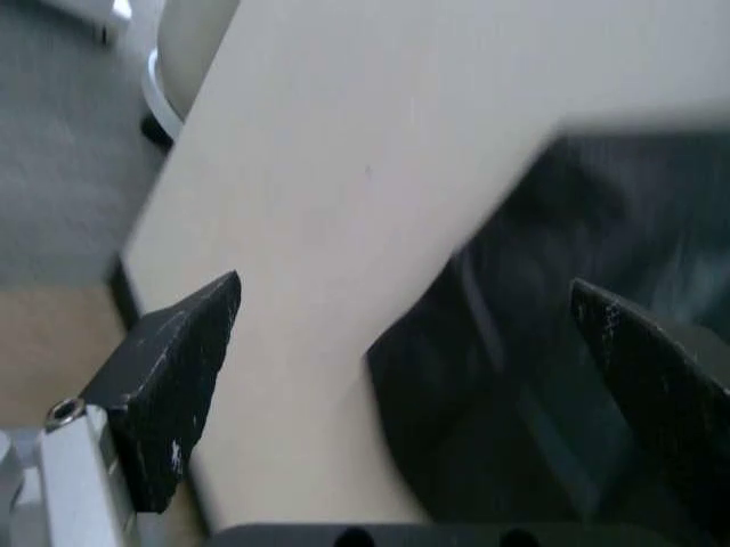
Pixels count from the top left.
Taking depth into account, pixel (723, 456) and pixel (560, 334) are 23 centimetres apart.
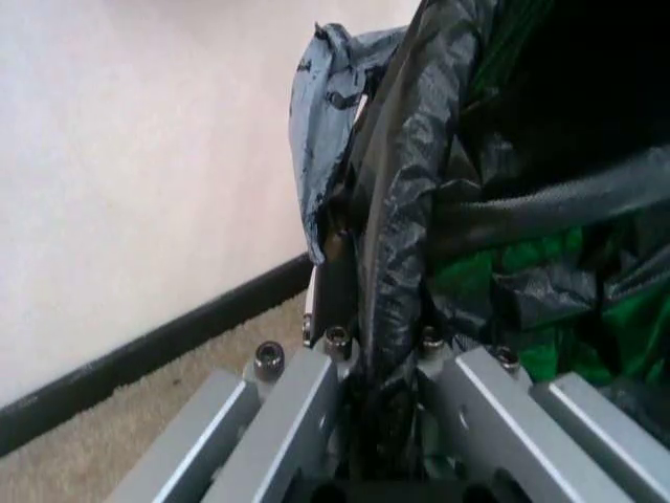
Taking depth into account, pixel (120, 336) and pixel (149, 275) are 8 centimetres apart.
